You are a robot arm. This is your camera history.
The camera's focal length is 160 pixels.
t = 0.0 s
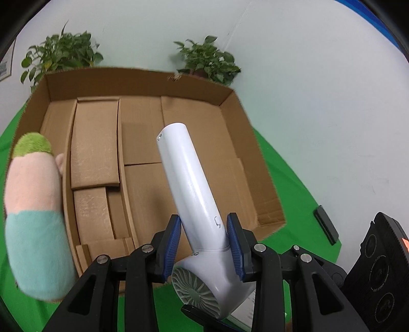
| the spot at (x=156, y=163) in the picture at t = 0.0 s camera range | 27 cm |
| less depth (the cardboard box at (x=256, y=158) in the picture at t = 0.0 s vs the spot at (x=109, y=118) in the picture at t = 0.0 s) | The spot at (x=109, y=118) in the picture at t = 0.0 s |
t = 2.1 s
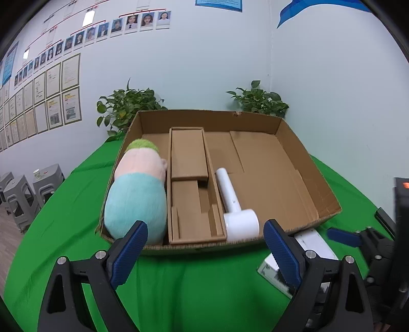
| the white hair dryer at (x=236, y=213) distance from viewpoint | 25 cm |
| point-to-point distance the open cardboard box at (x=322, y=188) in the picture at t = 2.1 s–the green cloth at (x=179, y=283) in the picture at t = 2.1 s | 37 cm |
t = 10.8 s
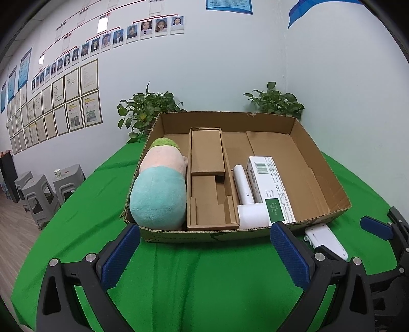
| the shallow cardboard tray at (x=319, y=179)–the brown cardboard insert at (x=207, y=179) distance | 31 cm |
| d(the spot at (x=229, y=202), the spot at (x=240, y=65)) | 122 cm |
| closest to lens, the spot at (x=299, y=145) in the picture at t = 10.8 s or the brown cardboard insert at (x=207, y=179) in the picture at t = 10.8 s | The brown cardboard insert at (x=207, y=179) in the picture at t = 10.8 s |
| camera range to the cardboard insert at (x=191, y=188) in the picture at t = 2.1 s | 29 cm |
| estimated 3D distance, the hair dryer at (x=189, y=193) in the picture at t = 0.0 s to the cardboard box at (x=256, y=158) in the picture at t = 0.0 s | 26 cm |
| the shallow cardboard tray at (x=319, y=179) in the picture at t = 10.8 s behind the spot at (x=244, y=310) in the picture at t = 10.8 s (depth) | 19 cm |
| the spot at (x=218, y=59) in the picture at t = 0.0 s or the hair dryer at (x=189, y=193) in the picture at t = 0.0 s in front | The hair dryer at (x=189, y=193) in the picture at t = 0.0 s |
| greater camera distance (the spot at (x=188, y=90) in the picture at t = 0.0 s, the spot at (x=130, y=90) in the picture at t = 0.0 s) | The spot at (x=188, y=90) in the picture at t = 0.0 s |
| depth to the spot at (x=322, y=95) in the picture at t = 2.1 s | 60 cm |
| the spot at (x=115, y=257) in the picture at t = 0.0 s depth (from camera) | 16 cm |
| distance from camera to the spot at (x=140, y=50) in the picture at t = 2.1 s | 84 cm |
